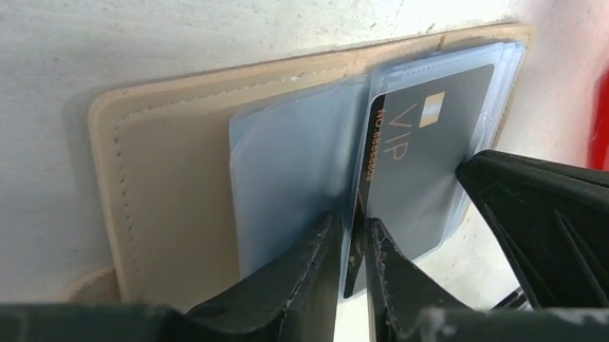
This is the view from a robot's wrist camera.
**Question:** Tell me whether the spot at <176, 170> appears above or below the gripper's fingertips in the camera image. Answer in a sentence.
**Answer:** In the camera image, the spot at <176, 170> is above the gripper's fingertips.

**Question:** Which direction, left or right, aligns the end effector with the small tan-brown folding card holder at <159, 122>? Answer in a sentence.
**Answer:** Relative to the end effector, the small tan-brown folding card holder at <159, 122> falls on the left.

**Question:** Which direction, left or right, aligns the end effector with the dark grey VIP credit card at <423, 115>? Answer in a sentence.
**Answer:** Relative to the end effector, the dark grey VIP credit card at <423, 115> falls on the right.

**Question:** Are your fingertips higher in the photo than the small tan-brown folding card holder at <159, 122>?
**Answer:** No.

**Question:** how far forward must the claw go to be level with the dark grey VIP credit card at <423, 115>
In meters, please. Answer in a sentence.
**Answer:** In the gripper's forward direction, the gap from the tips to the dark grey VIP credit card at <423, 115> measures 0.025 m.

